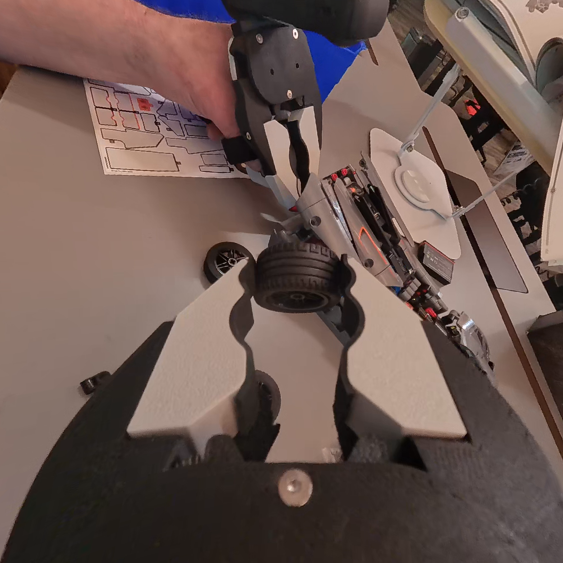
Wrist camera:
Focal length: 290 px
The extra depth of the surface at column 509, row 377 over the sticker sheet @ column 147, row 140 is 60 millimeters.
The camera sees the black wheel @ column 296, row 278 at a depth of 126 millimeters.
In the real scene, the black wheel @ column 296, row 278 and the sticker sheet @ column 147, row 140 are separated by 250 millimeters, point to point.
The depth of the surface at column 204, row 12 is 309 millimeters.
From where the picture was taken, the surface at column 162, row 204 is about 264 millimeters away.
Going straight from the surface at column 509, row 377 to the surface at column 193, row 341 covers 426 millimeters.
The segment joining the surface at column 204, row 12 and the surface at column 162, row 204 has a length of 215 millimeters.
